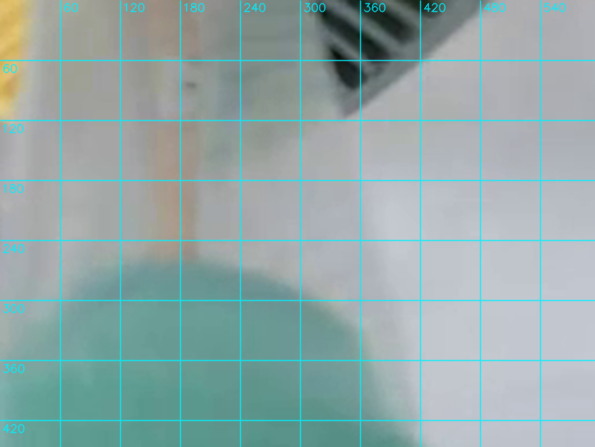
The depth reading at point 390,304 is 0.318 metres.
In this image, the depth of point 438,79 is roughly 0.269 metres.
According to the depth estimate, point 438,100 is 0.273 metres from the camera.
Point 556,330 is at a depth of 0.330 metres.
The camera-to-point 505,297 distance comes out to 0.319 metres.
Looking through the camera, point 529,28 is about 0.263 metres away.
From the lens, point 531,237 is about 0.306 metres away.
